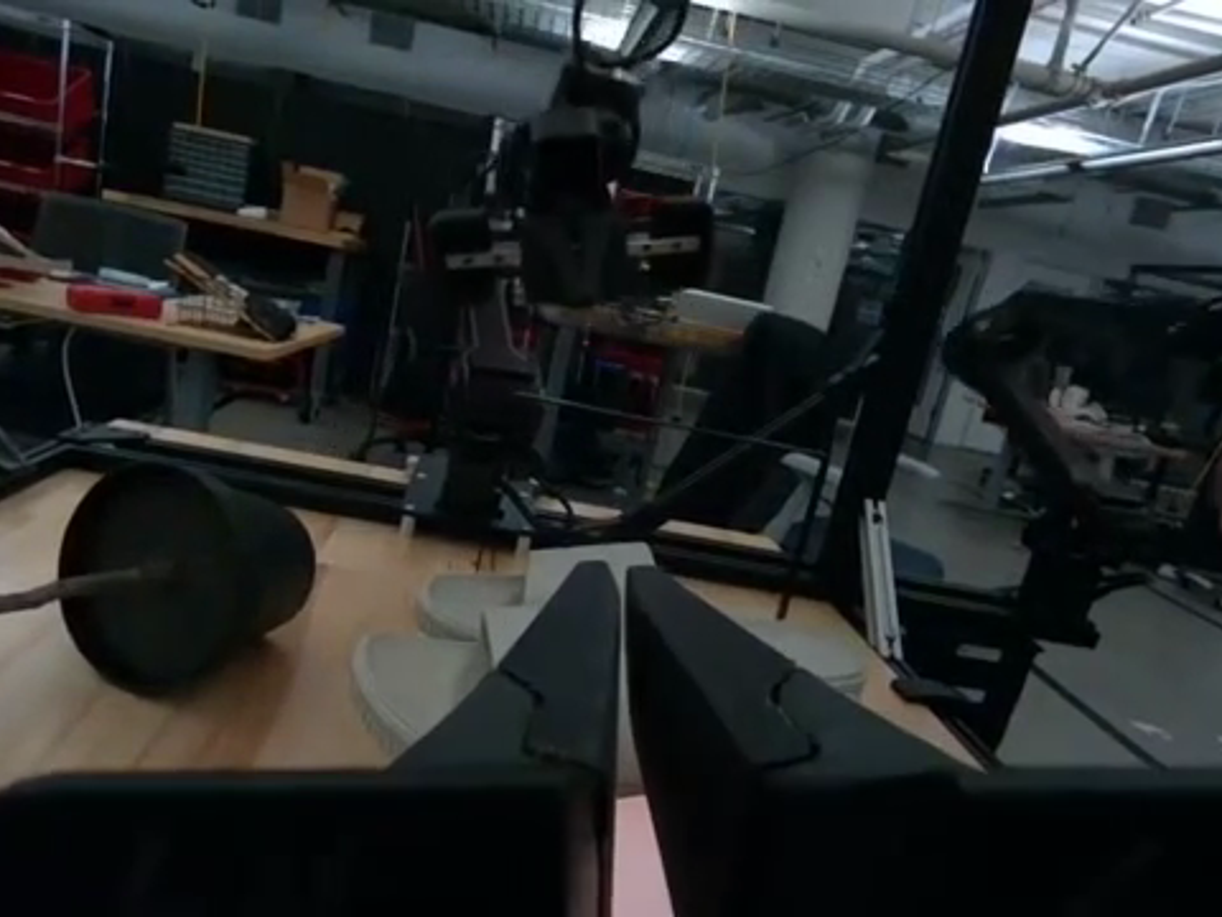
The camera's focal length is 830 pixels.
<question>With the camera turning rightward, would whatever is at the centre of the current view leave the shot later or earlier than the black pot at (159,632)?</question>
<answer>later</answer>
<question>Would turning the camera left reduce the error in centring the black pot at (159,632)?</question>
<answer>yes</answer>
